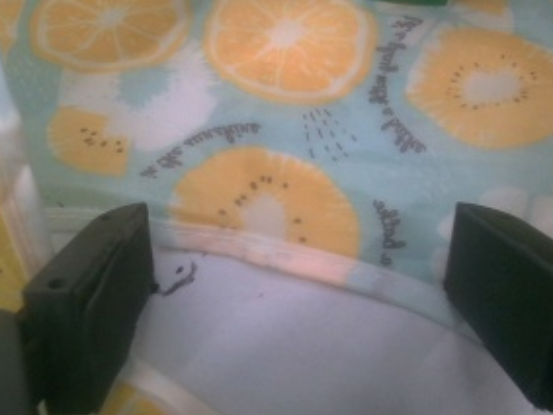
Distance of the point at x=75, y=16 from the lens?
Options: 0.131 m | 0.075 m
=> 0.131 m
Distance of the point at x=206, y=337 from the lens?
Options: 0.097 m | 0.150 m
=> 0.097 m
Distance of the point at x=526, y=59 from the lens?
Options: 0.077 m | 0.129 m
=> 0.129 m
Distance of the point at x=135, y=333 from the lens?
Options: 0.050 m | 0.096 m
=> 0.096 m
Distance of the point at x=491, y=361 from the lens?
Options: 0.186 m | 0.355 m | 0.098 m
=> 0.098 m
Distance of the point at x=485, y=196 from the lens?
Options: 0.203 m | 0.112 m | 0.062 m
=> 0.112 m
